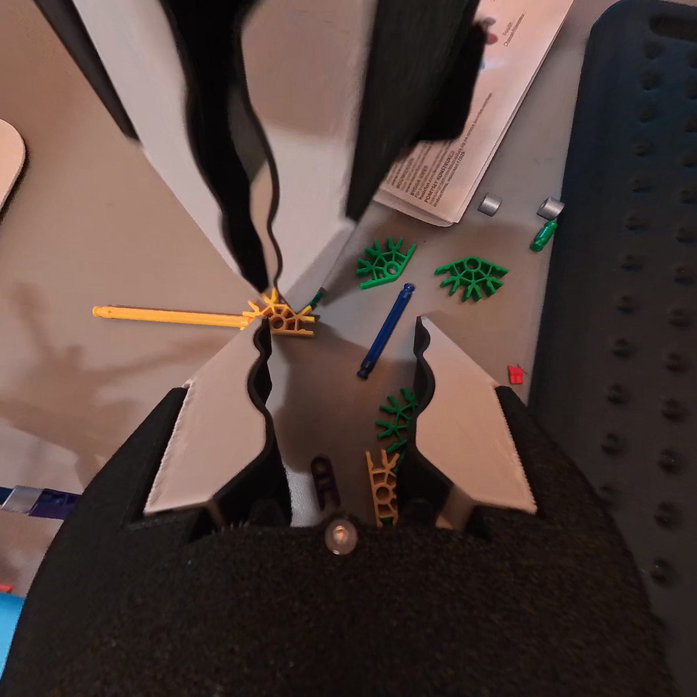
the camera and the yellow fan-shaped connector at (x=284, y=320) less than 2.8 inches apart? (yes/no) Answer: No.
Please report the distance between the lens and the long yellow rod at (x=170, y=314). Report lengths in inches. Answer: Roughly 6.0 inches from the viewpoint.
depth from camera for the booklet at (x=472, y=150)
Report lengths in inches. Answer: Approximately 6.1 inches.
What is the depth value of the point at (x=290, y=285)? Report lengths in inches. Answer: Maybe 4.1 inches.
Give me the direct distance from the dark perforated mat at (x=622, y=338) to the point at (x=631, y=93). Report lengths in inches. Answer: 5.5 inches
